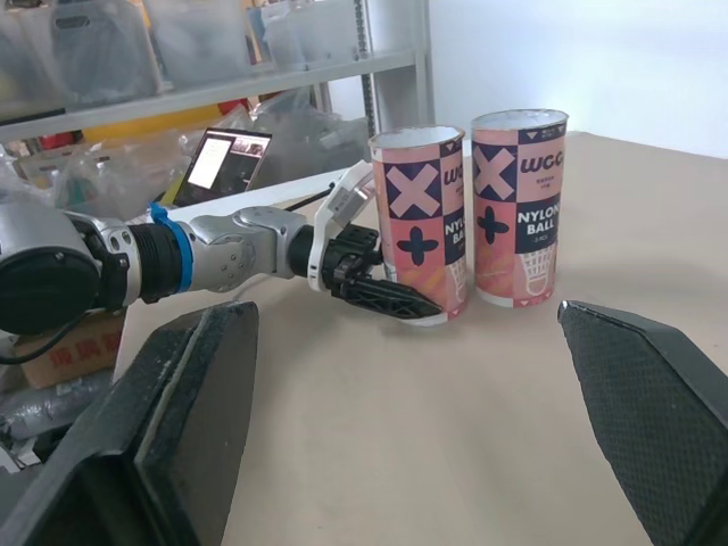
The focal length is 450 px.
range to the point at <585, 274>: 379 millimeters
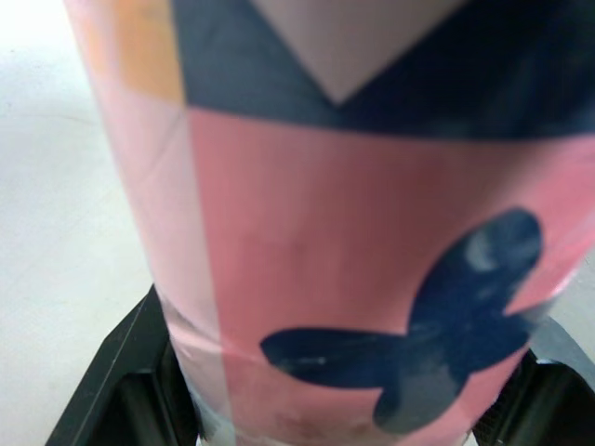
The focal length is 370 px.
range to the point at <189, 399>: 66 millimeters
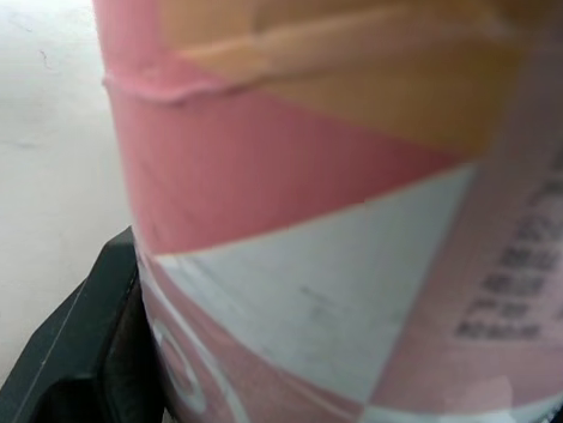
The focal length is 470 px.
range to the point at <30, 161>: 121 millimeters
